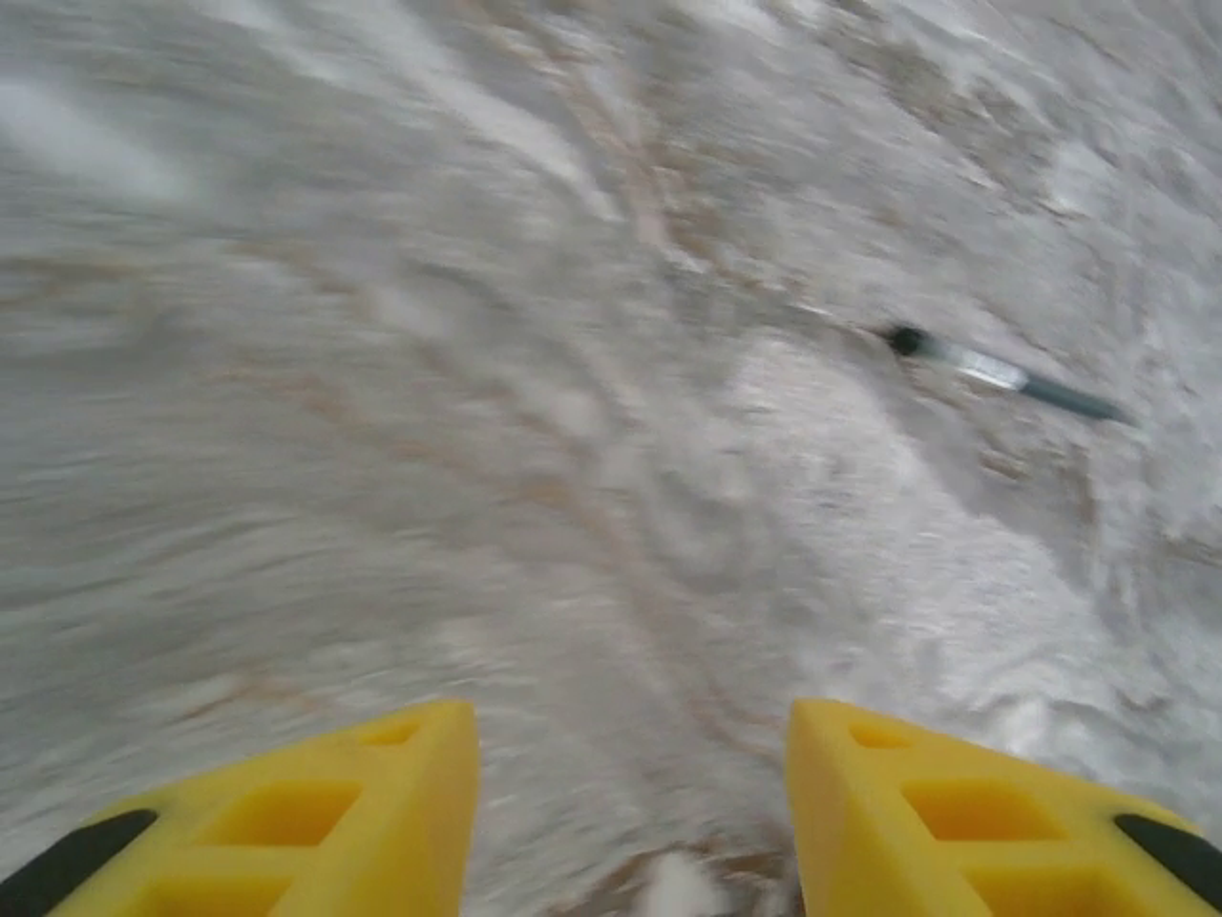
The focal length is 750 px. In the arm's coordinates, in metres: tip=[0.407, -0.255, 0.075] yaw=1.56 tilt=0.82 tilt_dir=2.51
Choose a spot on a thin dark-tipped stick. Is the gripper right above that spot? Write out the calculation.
Thin dark-tipped stick: at (993, 367)
Where the gripper would land: (469, 694)
Gap right in the image ~ 0.172 m
Gap up in the image ~ 0.093 m
Image right, in the arm's axes = (cos(yaw), sin(yaw)) = (cos(1.56), sin(1.56)) = (0.011, 1.000)
Image up, in the arm's axes = (-sin(yaw), cos(yaw)) = (-1.000, 0.011)
Move = gap right * image right + gap up * image up = 0.172 * (0.011, 1.000) + 0.093 * (-1.000, 0.011) = (-0.091, 0.173) m
New position = tip + move = (0.407, -0.255) + (-0.091, 0.173) = (0.316, -0.082) m
Distance to move = sqrt((-0.091)**2 + 0.173**2) = 0.195 m
Lined up (within 0.02 m)? 0.195 >= 0.02, so no
